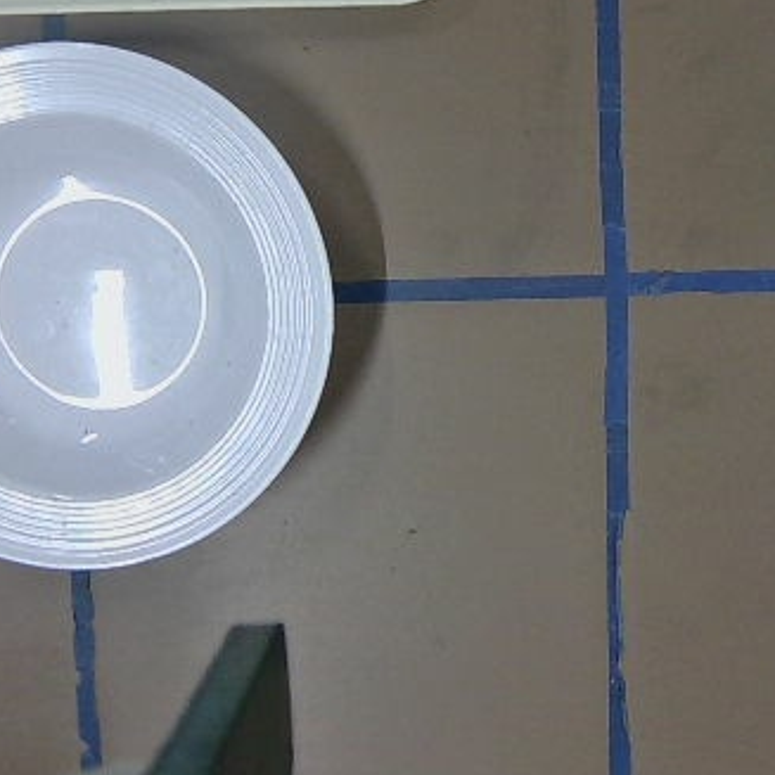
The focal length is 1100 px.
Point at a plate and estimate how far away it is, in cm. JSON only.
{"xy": [69, 273], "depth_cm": 48.4}
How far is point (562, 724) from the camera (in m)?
0.498
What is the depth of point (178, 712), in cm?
50.3
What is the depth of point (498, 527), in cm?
49.2
